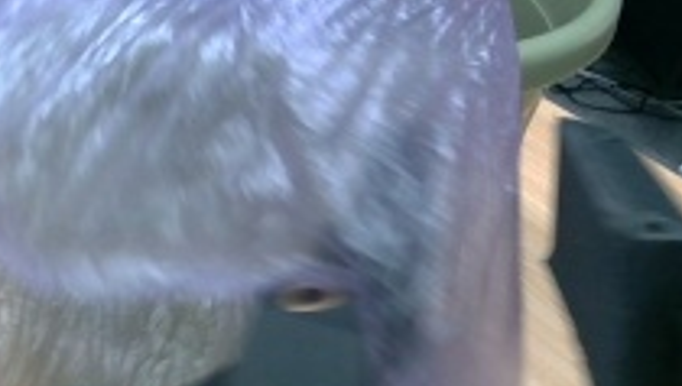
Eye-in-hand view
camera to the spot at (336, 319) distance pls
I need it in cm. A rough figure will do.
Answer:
7 cm, roughly.
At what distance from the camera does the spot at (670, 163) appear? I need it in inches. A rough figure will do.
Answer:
I'd say 66 in.
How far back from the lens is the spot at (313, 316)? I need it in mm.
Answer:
It's roughly 68 mm from the lens.
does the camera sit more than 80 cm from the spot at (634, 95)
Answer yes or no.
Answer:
yes
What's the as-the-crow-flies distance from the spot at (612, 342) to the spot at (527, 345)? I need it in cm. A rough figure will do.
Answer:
Around 29 cm, point to point.
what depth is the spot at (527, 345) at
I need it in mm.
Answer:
It's about 350 mm away.
